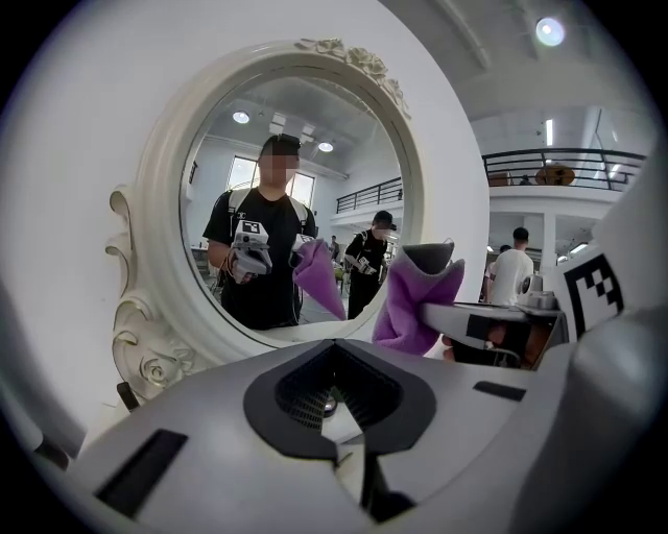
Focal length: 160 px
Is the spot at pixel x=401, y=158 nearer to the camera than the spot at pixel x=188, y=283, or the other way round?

It's the spot at pixel x=188, y=283.

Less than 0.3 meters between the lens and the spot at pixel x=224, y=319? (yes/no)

Yes

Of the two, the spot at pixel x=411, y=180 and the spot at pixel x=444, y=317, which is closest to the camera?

The nearer one is the spot at pixel x=444, y=317.

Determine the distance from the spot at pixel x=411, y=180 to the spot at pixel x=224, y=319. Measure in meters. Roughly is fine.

About 0.48 meters, straight-line.

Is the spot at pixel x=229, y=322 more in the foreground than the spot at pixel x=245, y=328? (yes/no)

Yes

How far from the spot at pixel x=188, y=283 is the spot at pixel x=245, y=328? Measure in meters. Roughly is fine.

About 0.12 meters apart.

